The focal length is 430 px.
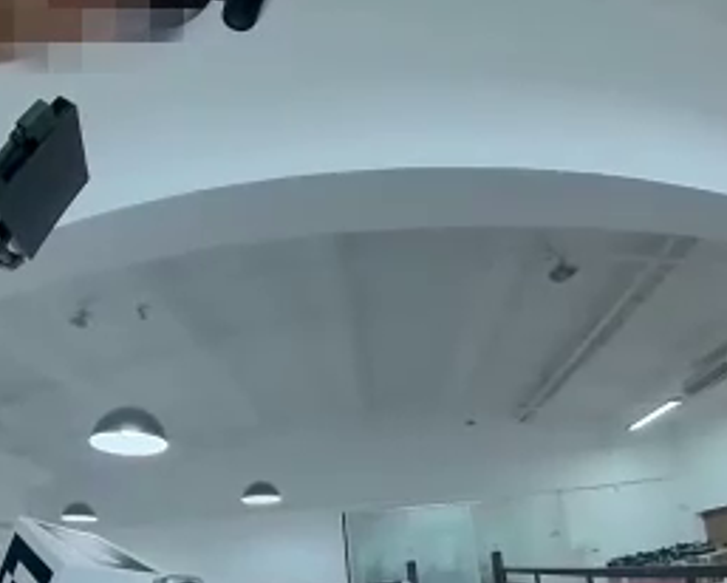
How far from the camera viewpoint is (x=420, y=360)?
4775 millimetres

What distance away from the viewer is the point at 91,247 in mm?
1195

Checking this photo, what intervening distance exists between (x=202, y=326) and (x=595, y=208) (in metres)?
3.428

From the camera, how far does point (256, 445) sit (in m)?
6.216

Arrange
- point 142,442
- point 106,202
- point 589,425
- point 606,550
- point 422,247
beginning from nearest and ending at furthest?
point 106,202 → point 142,442 → point 422,247 → point 606,550 → point 589,425

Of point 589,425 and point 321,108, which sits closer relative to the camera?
point 321,108

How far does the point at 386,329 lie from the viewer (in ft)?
13.816

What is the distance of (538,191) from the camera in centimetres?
116.9

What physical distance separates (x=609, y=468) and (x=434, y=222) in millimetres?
6666

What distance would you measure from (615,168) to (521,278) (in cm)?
264.7

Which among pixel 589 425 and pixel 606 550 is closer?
pixel 606 550

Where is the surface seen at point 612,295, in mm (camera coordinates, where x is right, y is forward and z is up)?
(2359, 3844, 87)

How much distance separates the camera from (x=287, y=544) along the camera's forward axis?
5.454 m

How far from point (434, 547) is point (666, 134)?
6.092m

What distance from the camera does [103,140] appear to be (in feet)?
4.109

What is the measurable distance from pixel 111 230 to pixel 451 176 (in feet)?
2.990

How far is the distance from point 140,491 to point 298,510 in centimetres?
263.3

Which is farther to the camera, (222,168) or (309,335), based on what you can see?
(309,335)

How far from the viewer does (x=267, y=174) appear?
3.655 ft

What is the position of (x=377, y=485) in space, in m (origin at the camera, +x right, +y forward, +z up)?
(0.197, 5.915, -2.857)

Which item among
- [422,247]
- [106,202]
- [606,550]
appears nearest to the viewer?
[106,202]

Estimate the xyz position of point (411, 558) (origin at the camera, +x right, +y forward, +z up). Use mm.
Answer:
(711, 5449, -3923)

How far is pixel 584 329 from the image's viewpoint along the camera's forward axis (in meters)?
4.326
